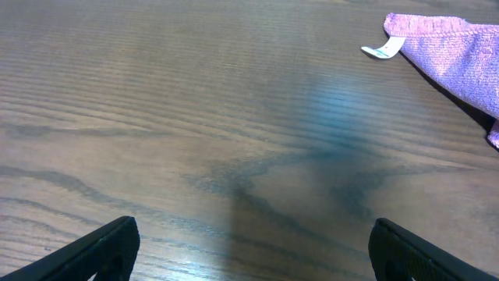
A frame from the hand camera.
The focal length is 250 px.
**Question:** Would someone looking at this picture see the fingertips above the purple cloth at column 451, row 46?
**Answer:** No.

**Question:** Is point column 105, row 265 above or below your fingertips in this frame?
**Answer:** Below.

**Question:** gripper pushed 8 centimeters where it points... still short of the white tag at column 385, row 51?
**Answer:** Yes.

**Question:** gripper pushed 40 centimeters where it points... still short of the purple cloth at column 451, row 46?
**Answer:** No.

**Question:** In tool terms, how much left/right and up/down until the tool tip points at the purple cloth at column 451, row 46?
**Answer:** Right by 18.0 centimeters / up by 4.9 centimeters.

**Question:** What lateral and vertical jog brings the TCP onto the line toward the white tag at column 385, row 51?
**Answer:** Right by 13.0 centimeters / up by 4.3 centimeters.

